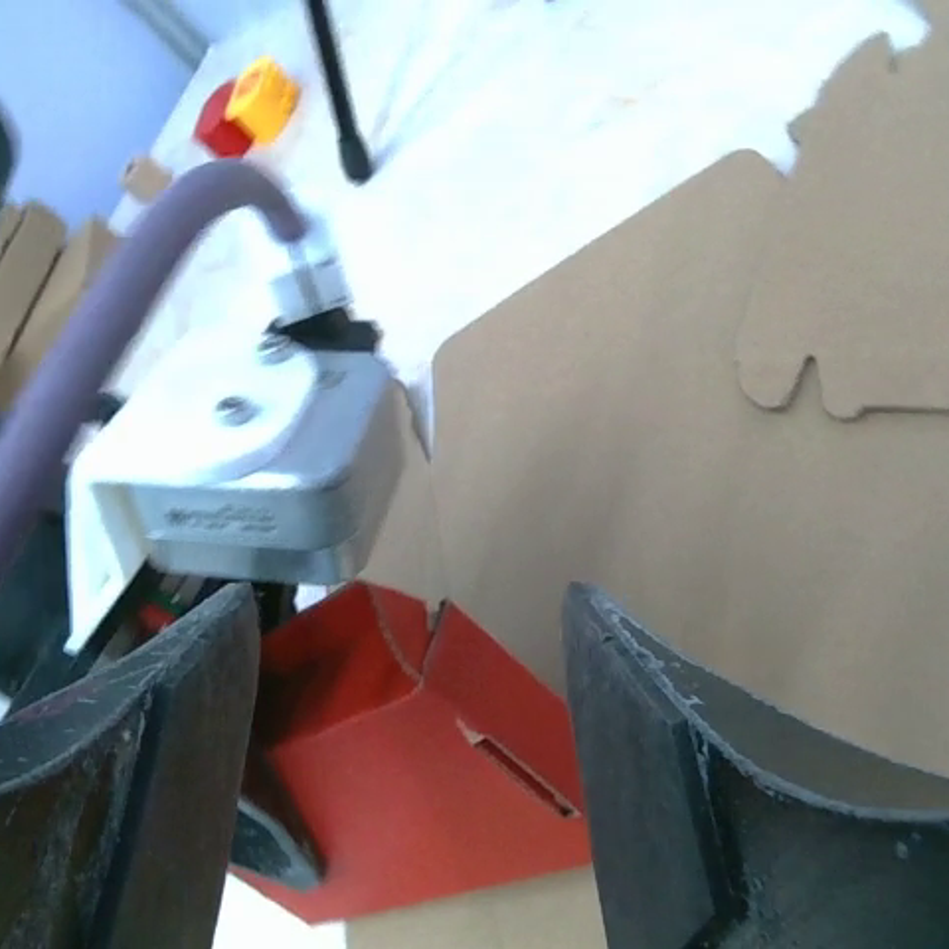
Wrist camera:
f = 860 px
Query: In this image, is the red box @ 412,730 less than 3 centimeters from the tips of the fingers? Reply YES or NO.
Result: NO.
